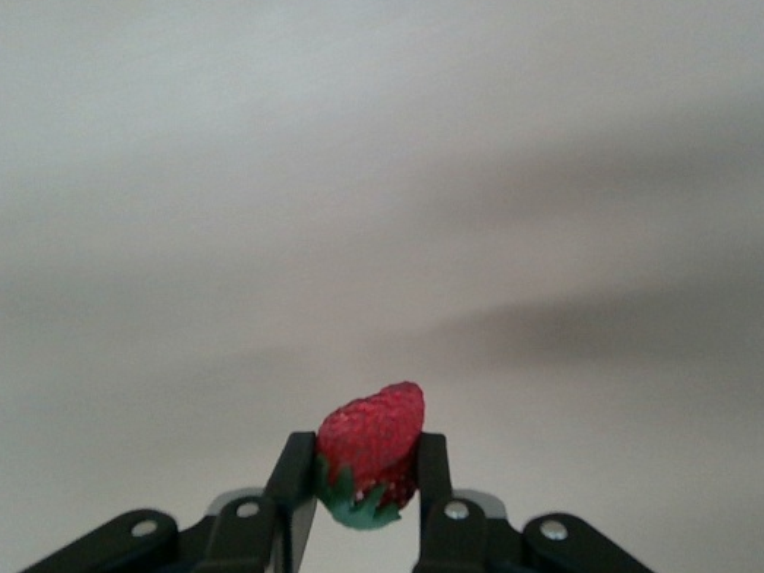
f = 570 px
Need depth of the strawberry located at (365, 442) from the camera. 14.3cm
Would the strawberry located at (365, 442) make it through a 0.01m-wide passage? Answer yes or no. no
